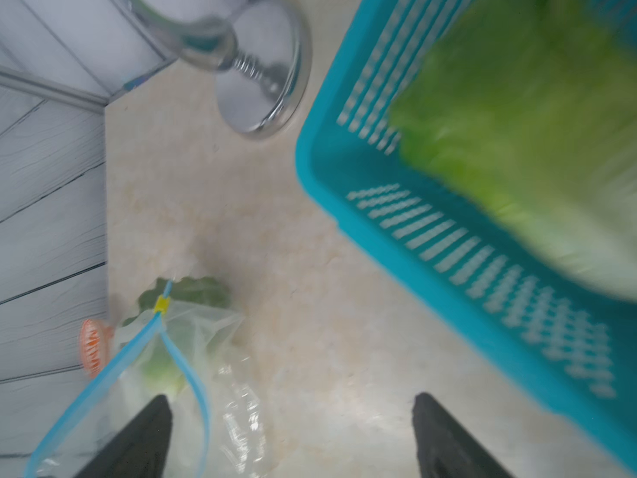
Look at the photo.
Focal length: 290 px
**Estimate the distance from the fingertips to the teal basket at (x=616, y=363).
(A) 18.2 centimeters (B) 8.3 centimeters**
A

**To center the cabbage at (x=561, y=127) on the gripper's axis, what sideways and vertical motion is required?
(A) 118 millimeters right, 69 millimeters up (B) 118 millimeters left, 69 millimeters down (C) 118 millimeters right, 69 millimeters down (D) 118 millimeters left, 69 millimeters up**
A

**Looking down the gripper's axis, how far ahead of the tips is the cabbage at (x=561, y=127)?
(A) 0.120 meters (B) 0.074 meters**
B

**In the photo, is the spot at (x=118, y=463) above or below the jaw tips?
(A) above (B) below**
B

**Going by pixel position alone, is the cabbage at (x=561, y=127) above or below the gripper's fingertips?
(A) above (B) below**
A

